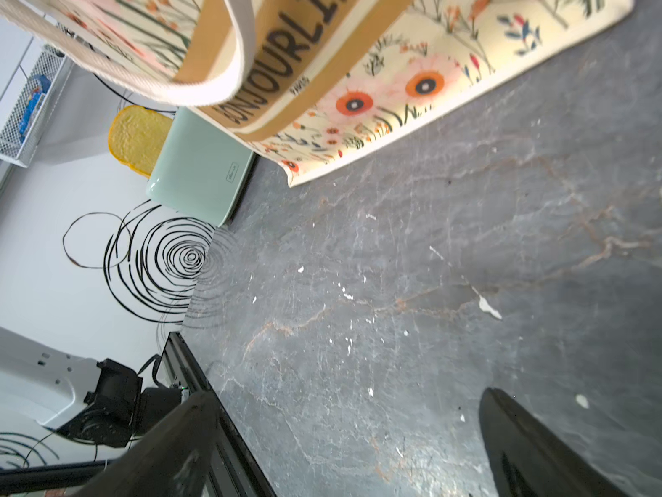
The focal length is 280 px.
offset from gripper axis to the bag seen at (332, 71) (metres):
left: 0.014, up: 0.101
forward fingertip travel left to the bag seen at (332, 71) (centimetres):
19.0
